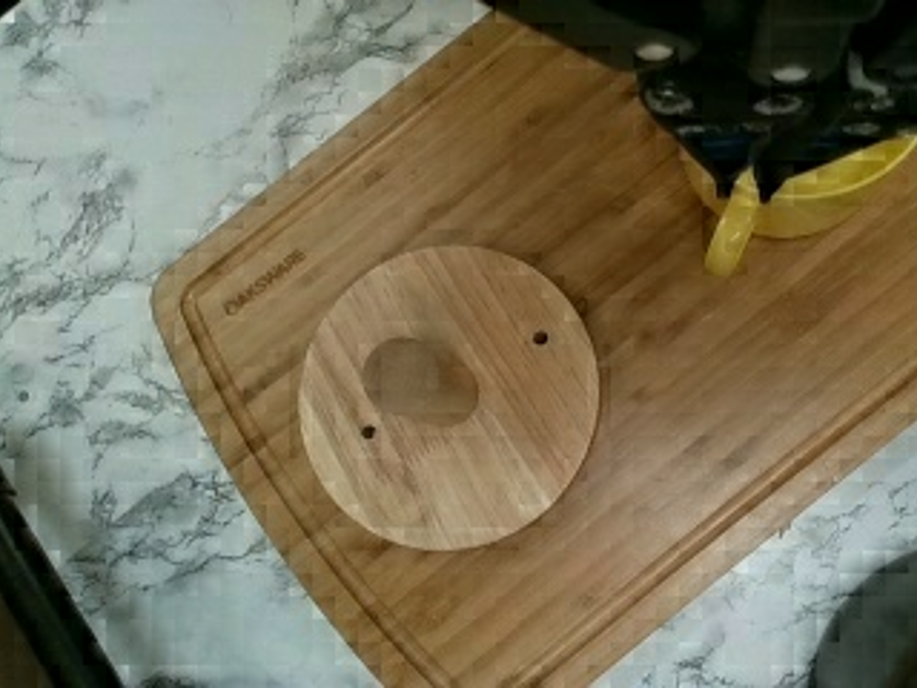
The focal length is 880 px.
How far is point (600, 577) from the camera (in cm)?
41.3
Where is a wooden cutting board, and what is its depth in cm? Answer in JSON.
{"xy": [769, 417], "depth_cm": 41.9}
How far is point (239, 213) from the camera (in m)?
0.47
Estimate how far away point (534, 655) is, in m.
0.41
